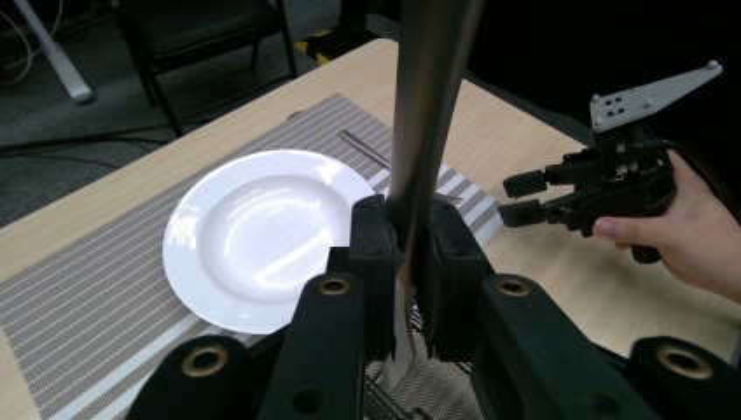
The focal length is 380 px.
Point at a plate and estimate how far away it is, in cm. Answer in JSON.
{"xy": [263, 235], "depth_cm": 39.6}
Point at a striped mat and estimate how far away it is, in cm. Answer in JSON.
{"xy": [88, 298], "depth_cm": 35.3}
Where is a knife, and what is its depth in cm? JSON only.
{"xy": [427, 132], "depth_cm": 7.1}
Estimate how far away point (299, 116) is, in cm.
52.2
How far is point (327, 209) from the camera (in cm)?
41.4
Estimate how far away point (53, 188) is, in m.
1.198
